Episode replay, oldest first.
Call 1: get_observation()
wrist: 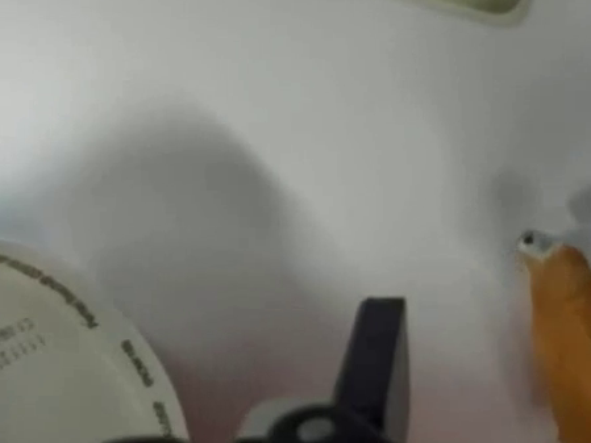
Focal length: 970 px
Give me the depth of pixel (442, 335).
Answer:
193 mm
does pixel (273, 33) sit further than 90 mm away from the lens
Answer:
yes
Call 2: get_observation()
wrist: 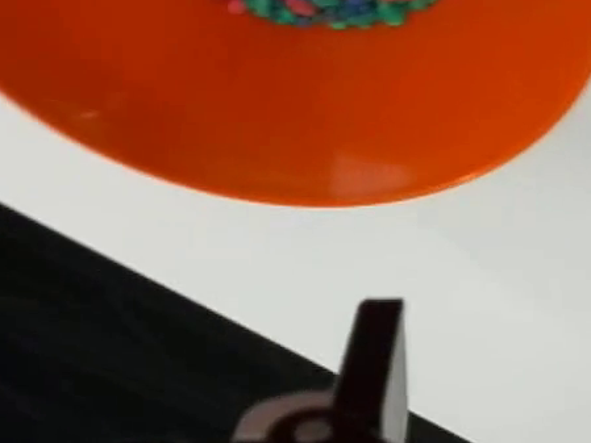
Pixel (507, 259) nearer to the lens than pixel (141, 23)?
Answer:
no
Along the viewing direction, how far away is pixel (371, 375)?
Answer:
131 mm
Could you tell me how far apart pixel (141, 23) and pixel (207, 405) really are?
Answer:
2253 mm
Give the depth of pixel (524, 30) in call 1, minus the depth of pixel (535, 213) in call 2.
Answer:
-242 mm
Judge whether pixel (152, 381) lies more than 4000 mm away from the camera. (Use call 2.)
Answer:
no
